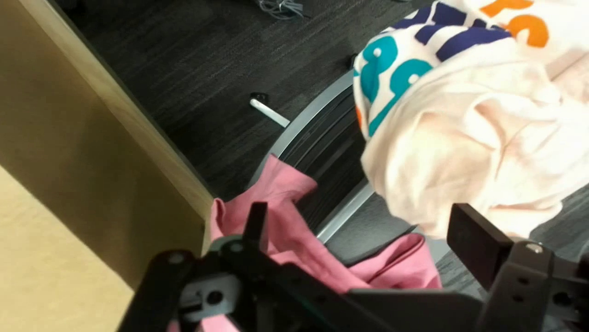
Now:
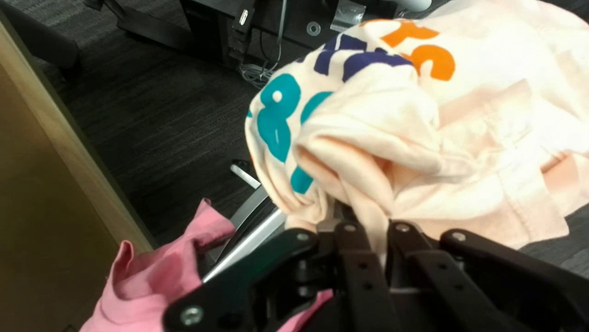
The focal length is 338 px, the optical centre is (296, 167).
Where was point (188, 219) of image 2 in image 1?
[214, 154]
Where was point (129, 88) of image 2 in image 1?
[137, 25]
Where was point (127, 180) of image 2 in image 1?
hidden
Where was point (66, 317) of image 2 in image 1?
hidden
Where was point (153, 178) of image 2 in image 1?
[175, 117]
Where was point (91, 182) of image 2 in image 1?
[147, 138]
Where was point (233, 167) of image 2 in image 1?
[252, 101]
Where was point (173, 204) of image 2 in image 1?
[198, 141]
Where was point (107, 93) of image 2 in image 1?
[115, 33]
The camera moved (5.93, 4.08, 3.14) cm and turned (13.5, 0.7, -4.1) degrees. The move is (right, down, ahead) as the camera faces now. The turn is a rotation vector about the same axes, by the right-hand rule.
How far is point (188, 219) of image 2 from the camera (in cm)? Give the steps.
Match in image 1: (214, 154)
Lens distortion: small
With the camera's turn undone = (214, 154) rotated by (-13.5, -0.7, 4.1) degrees = (206, 228)
Shift in x = 206 - 188 = 18 px
Pixels from centre = 206 - 296 = -90 px
Depth = (focal length * move right - pixels from centre * move ahead) / shift = (338 * 5.93 - (-90) * 3.14) / 18 = (2004.34 - (-282.6)) / 18 = 2286.94 / 18 = 127.1 cm
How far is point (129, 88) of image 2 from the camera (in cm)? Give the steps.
Match in image 1: (137, 25)
Lens distortion: small
With the camera's turn undone = (137, 25) rotated by (-13.5, -0.7, 4.1) degrees = (150, 101)
Shift in x = 150 - 129 = 21 px
Pixels from centre = 150 - 296 = -146 px
Depth = (focal length * move right - pixels from centre * move ahead) / shift = (338 * 5.93 - (-146) * 3.14) / 21 = (2004.34 - (-458.44)) / 21 = 2462.78 / 21 = 117.3 cm
